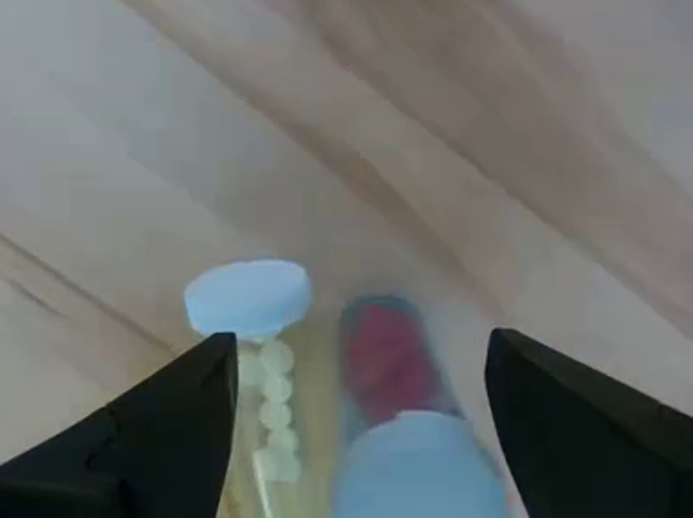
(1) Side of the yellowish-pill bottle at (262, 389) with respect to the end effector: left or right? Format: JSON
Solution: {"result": "left"}
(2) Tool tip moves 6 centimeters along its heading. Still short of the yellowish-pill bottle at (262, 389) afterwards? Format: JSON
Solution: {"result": false}
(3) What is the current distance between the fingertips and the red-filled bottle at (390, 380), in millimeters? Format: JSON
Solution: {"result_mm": 7}
